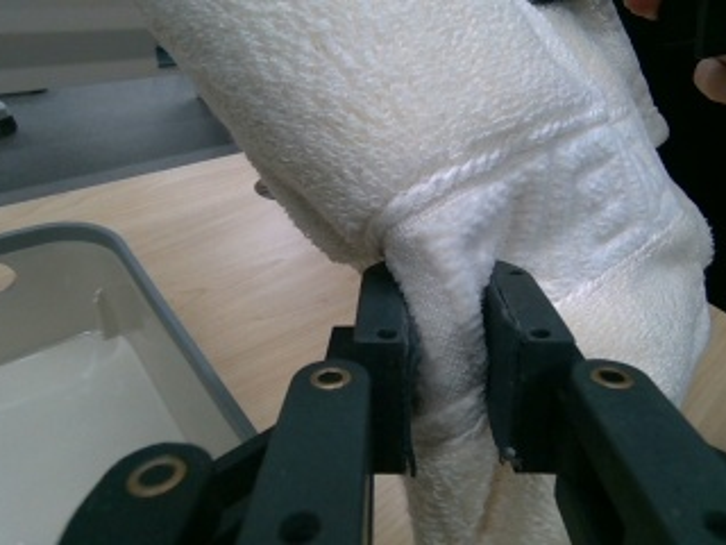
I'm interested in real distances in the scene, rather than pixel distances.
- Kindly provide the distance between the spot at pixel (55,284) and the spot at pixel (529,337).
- 32.3 cm
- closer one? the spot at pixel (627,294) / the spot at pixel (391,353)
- the spot at pixel (391,353)
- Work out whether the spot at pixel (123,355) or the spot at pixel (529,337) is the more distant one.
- the spot at pixel (123,355)
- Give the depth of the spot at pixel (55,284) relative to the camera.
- 31.5 cm
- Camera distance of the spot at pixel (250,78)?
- 8.4 cm
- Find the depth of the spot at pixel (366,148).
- 8.6 cm
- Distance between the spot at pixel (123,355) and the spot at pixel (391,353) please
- 30.9 cm
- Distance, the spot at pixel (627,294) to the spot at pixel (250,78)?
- 9.5 cm
